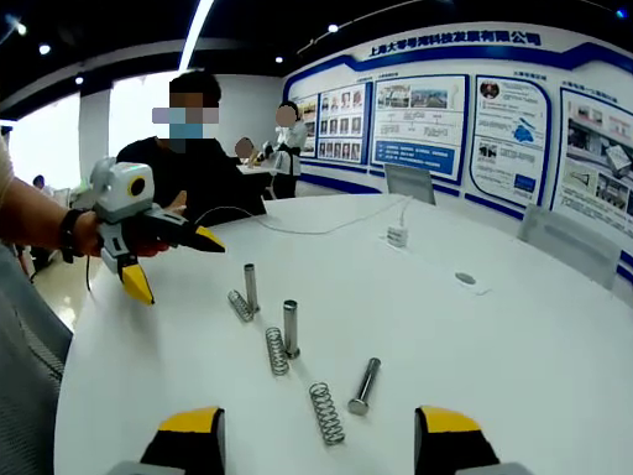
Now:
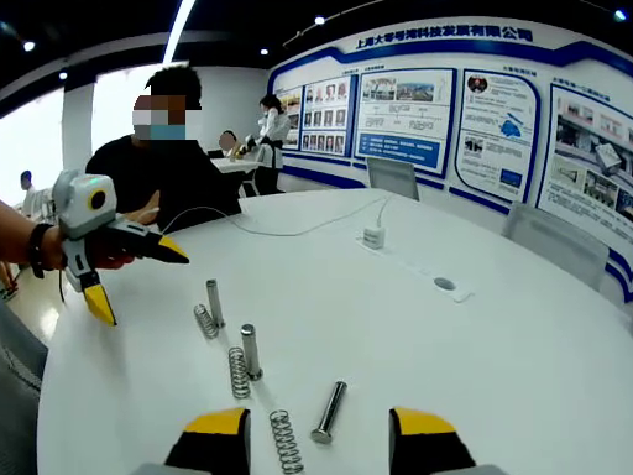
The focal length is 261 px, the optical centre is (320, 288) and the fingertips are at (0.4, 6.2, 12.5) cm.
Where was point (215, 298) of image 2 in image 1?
[252, 283]
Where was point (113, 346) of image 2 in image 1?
[145, 327]
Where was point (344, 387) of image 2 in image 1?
[378, 363]
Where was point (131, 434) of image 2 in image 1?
[162, 410]
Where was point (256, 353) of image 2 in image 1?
[295, 331]
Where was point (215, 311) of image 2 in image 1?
[251, 295]
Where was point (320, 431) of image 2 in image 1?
[359, 401]
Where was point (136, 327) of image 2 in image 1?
[170, 309]
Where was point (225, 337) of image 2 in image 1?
[261, 320]
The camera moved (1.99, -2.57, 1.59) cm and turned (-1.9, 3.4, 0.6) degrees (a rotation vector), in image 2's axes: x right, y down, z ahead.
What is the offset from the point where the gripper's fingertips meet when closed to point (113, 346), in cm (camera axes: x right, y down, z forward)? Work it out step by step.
Match in image 1: (145, 327)
Lens distortion: too large to triangulate
Depth ≈ 22.6 cm
Right of the camera ≈ -23.9 cm
Down from the camera ≈ 6.8 cm
From the fingertips = (right, down, depth) - fingertips = (-23.9, 6.8, 22.6) - (0.4, 6.2, 12.5) = (-24.3, 0.6, 10.1) cm
If I closed now, would that point be between the fingertips? no
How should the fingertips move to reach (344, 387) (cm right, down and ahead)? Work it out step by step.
Match in image 1: (378, 363)
Lens distortion: small
Corrected for the turn = (378, 363) rotated by (1.9, -3.4, -0.6) degrees = (362, 352)
Disparity in y = 352 - 387 = -35 px
Pixels from centre = 352 - 288 = 64 px
Depth = (focal length * move down - pixels from centre * move ahead) / disparity = (261 * (-2.57) - 64 * 1.59) / (-35) = (-670.77 - 101.76) / (-35) = -772.53 / (-35) = 22.1 cm
Right of the camera ≈ 2.2 cm
Down from the camera ≈ 8.9 cm
From the fingertips = (right, down, depth) - fingertips = (2.2, 8.9, 22.1) - (0.4, 6.2, 12.5) = (1.8, 2.7, 9.6) cm
If I closed now, would that point be between the fingertips? no
